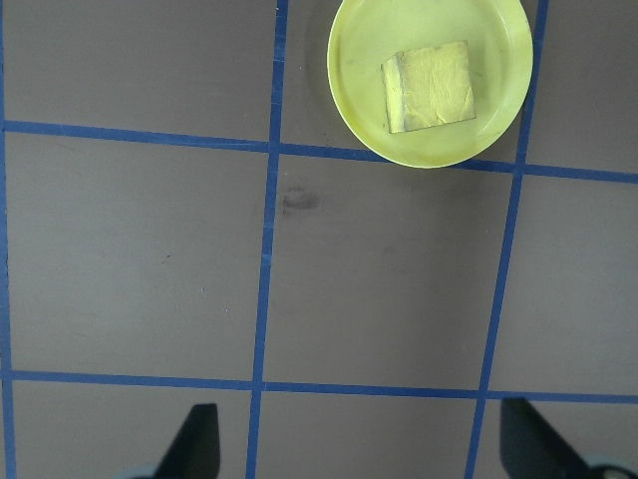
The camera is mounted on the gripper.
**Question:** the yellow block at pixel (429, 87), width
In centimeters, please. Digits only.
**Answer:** 7.2

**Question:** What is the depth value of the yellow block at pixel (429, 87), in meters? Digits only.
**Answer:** 0.365

